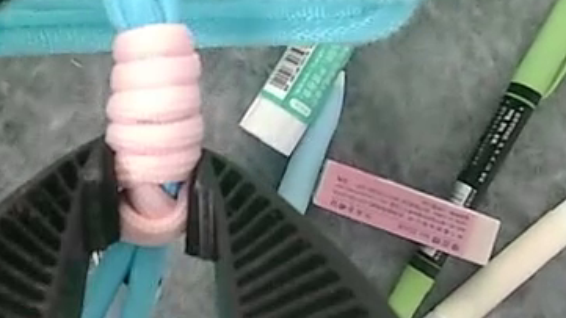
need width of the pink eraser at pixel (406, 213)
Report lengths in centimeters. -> approx. 1.6 centimeters
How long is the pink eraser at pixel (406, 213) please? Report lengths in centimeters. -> approx. 5.9 centimeters
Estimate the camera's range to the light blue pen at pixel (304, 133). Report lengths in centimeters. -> approx. 23.8 centimeters
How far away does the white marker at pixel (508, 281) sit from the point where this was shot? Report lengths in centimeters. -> approx. 24.9 centimeters
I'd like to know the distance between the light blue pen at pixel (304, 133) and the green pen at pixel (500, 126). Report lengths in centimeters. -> approx. 7.2 centimeters
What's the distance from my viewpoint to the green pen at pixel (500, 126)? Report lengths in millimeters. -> approx. 250 millimeters
